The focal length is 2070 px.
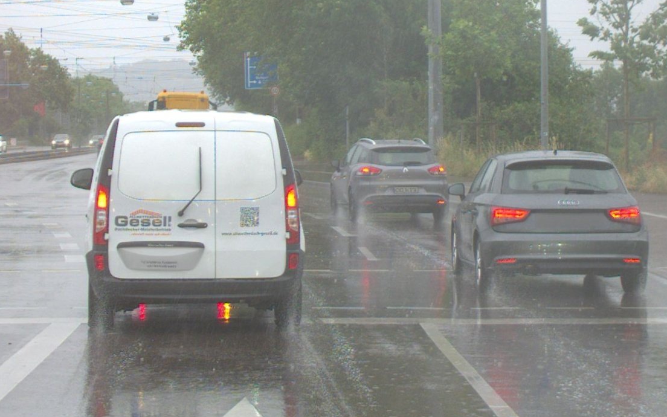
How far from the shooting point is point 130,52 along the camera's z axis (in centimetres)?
1595

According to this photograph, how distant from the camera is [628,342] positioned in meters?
19.9

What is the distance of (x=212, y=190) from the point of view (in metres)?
16.1

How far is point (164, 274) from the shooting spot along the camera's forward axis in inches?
631

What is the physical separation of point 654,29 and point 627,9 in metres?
0.82

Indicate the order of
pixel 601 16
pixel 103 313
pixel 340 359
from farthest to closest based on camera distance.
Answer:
pixel 601 16, pixel 103 313, pixel 340 359

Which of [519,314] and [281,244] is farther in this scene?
[519,314]

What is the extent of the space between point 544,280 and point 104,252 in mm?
5296

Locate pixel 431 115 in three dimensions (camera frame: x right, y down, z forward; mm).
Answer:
(3376, -3154, 71078)

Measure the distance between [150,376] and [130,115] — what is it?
6.60 feet

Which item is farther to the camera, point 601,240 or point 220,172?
point 601,240

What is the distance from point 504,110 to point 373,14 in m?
8.70

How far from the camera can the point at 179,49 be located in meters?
16.0

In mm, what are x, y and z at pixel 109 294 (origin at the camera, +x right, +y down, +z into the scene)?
(-1739, 663, 16067)

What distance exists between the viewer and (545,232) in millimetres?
19805

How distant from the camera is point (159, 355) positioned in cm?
1596

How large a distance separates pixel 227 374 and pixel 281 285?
2.66 feet

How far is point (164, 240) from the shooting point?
16.0 meters

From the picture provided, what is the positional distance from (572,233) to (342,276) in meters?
4.19

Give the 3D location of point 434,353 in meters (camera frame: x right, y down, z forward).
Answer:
(0.75, 1.06, 15.34)

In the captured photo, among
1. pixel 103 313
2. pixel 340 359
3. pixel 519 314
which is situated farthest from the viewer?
pixel 519 314

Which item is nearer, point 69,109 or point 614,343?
point 69,109

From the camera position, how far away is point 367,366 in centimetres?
1446
